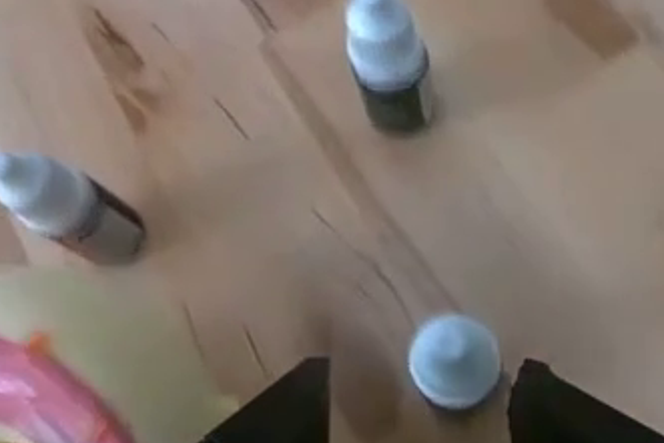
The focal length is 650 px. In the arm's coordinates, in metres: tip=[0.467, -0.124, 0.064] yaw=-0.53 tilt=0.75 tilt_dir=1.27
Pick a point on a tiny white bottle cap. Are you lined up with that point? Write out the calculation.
Tiny white bottle cap: at (454, 355)
Spot straight below the gripper: (459, 436)
Offset right in the image ≈ 0.002 m
Offset up in the image ≈ 0.013 m
Image right, in the arm's axes = (cos(yaw), sin(yaw)) = (cos(-0.53), sin(-0.53)) = (0.863, -0.506)
Image up, in the arm's axes = (-sin(yaw), cos(yaw)) = (0.506, 0.863)
Move = offset right × image right + offset up × image up = 0.002 × (0.863, -0.506) + 0.013 × (0.506, 0.863) = (0.008, 0.010) m
Goal = tip + move = (0.467, -0.124) + (0.008, 0.010) = (0.475, -0.114) m
Length of the move = √(0.008² + 0.010²) = 0.013 m
Lined up (within 0.02 m)? 0.013 < 0.02, so yes
